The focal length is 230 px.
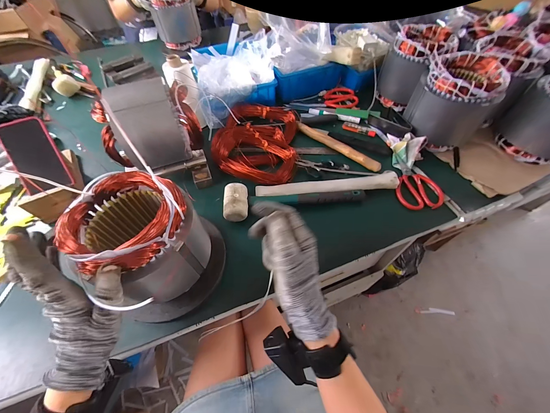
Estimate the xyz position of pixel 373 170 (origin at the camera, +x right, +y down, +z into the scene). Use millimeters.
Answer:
(219, -80, 516)

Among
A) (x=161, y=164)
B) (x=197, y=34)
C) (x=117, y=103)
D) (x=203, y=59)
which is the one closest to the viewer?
(x=117, y=103)

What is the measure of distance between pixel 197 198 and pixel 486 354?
1.243 meters

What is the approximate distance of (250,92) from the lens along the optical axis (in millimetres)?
603

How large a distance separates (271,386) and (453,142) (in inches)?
25.77

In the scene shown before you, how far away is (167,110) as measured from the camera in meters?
0.405

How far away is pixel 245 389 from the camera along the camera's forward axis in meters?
0.453

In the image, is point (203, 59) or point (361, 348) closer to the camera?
point (203, 59)

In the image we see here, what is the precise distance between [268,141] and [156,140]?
240 millimetres

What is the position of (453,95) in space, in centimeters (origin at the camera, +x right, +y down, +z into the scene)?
(34.6, -21.5, 44.9)

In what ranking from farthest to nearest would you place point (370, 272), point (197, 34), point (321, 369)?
point (197, 34)
point (370, 272)
point (321, 369)

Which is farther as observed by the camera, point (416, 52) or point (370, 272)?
point (370, 272)

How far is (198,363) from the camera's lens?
0.508m

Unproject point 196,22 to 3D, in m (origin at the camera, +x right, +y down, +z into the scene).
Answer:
(-0.292, -0.688, 0.865)

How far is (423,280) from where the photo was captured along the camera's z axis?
1093 millimetres

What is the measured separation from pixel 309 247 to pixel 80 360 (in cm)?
26.6

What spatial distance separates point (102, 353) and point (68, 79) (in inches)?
34.19

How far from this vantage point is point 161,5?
0.787 meters

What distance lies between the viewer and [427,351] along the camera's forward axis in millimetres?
978

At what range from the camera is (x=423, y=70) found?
529 mm

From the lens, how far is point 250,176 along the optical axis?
1.701 ft

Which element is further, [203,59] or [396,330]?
[396,330]

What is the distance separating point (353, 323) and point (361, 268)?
0.444 meters
